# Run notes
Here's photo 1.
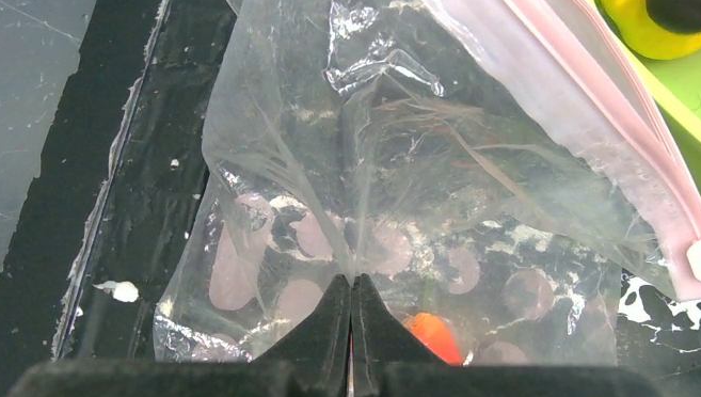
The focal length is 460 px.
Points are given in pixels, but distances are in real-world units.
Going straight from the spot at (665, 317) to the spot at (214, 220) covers 0.283 meters.
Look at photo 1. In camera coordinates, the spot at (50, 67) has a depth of 0.347 meters.
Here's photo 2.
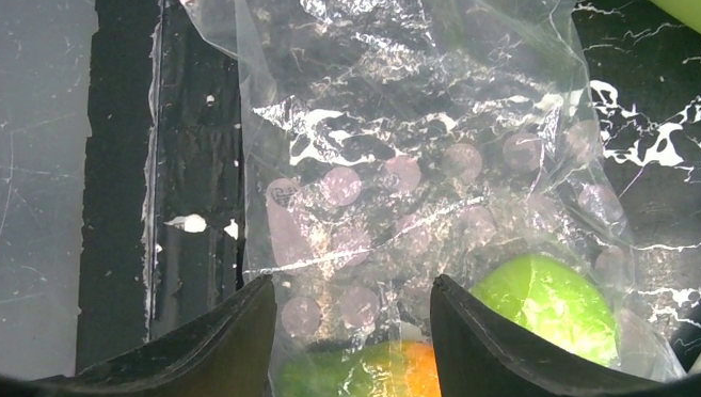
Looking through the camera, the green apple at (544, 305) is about 0.216 meters away.
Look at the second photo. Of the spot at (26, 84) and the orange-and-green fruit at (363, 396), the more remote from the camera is the spot at (26, 84).
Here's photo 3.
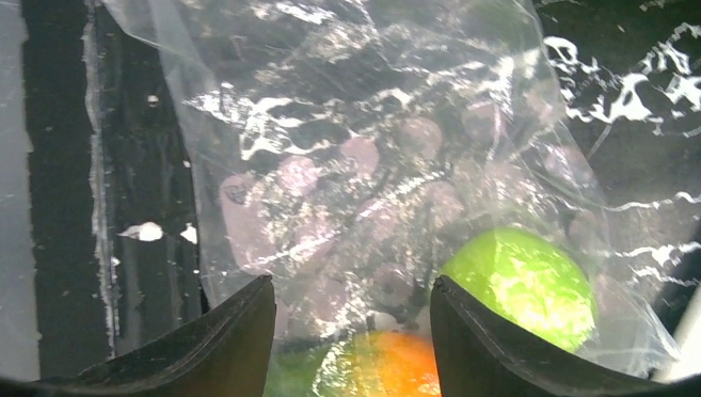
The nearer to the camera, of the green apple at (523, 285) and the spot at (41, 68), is the green apple at (523, 285).
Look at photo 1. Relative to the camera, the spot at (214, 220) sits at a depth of 0.304 meters.
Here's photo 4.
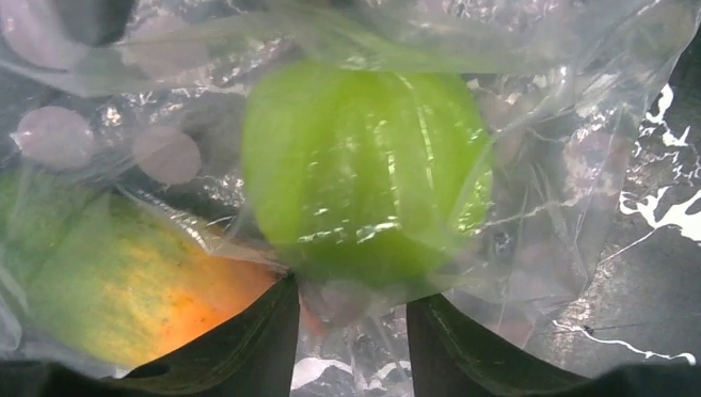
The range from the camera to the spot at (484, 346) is 0.086 meters.
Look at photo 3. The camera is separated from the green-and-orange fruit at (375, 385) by 0.225 meters.
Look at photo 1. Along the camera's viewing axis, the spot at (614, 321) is 0.265 meters out.
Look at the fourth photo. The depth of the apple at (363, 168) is 0.124 meters.
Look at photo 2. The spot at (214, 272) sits 0.322 meters from the camera.
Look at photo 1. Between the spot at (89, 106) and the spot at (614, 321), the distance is 0.375 meters.
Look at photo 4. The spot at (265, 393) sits 0.090 meters from the camera.
